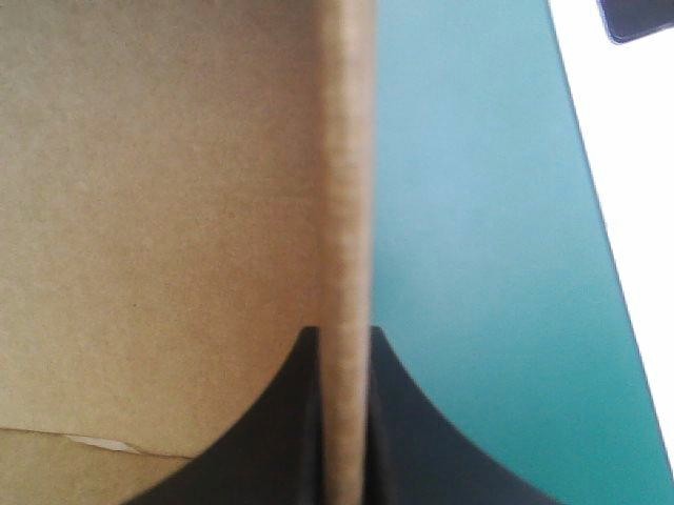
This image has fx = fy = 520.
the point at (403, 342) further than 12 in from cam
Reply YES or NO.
NO
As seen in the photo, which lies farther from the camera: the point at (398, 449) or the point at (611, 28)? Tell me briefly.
Looks like the point at (611, 28).
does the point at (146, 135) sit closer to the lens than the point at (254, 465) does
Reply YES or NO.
NO
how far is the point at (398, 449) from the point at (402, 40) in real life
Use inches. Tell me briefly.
Looks like 8.1 in.
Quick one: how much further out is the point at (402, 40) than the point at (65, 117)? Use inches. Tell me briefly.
Close to 2.9 in.
